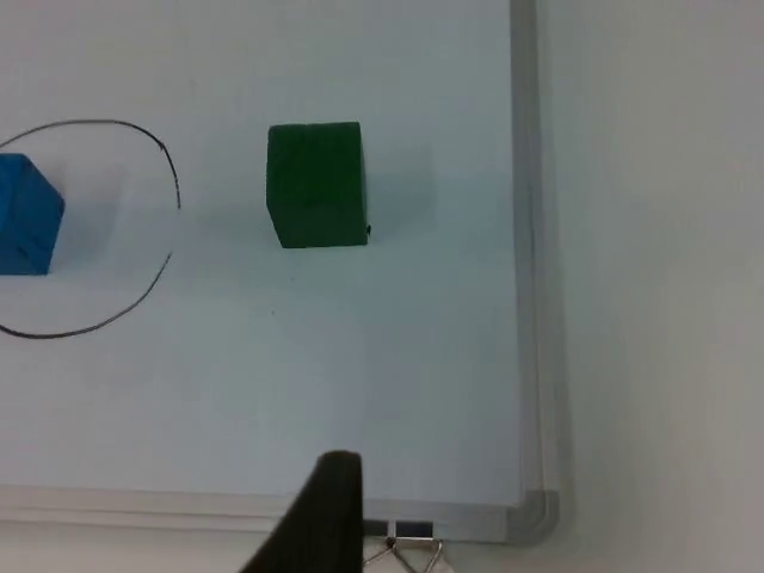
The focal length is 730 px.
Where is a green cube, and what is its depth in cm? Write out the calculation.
Pixel: (318, 185)
Edges: (314, 123), (319, 246)
Apparent size = sqrt((319 - 314)^2 + (246 - 123)^2) = 123 px
Physical size ≈ 6.6 cm
Distance from the camera = focal length * physical size / apparent size = 730 * 6.6 / 123 = 39.2 cm
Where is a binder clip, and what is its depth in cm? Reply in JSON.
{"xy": [407, 546], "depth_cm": 34.0}
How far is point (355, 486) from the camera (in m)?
0.104
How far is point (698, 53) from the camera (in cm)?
44.7
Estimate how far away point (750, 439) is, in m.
0.350
